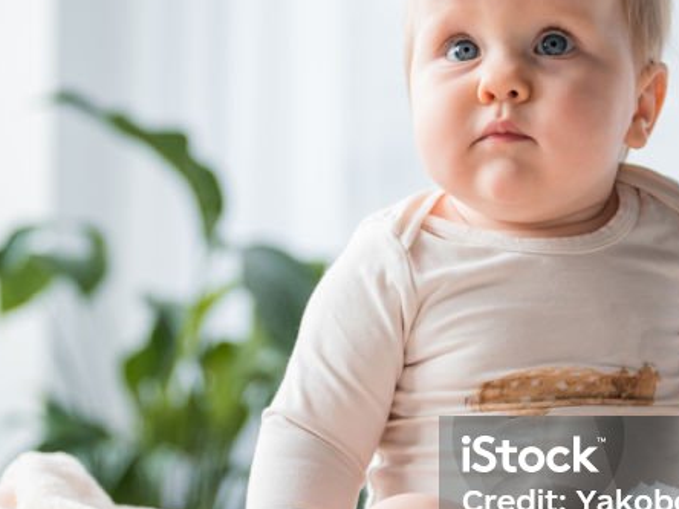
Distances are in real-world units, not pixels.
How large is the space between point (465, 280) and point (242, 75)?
1953 mm

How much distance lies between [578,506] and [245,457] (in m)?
1.92

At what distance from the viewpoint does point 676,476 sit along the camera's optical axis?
37.9 inches

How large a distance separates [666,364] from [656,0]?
25 centimetres

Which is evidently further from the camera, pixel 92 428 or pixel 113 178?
pixel 113 178

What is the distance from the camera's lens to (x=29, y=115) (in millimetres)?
2772

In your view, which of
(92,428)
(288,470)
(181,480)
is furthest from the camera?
(181,480)

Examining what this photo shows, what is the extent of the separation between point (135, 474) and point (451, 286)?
1418mm

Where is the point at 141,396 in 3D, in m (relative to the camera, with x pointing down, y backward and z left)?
(0.23, -2.38, 0.32)

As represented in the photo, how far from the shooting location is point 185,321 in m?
2.29

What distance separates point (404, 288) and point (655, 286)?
17 centimetres

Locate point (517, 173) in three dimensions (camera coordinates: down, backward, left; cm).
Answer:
(-5, -96, -11)

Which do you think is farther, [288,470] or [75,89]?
[75,89]

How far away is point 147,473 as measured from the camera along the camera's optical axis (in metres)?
2.34

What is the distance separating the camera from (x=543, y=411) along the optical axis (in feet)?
3.04

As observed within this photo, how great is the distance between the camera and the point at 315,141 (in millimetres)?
2823

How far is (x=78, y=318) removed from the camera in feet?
9.41

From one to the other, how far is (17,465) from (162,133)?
3.69 feet

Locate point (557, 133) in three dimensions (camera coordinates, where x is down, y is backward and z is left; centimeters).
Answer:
(-8, -96, -14)

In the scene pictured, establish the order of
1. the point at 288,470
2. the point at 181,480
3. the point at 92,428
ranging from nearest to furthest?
the point at 288,470 → the point at 92,428 → the point at 181,480

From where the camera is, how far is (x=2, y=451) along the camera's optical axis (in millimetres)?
2721

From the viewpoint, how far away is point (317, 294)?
100cm
